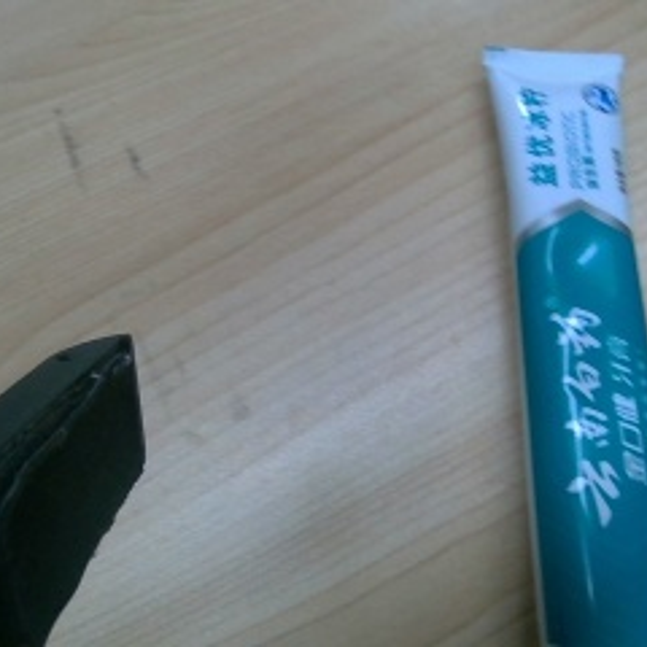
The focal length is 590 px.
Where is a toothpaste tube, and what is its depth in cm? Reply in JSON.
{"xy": [602, 548], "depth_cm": 13.2}
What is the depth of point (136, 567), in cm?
16.5
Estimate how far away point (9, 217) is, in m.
0.207
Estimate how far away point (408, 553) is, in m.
0.158
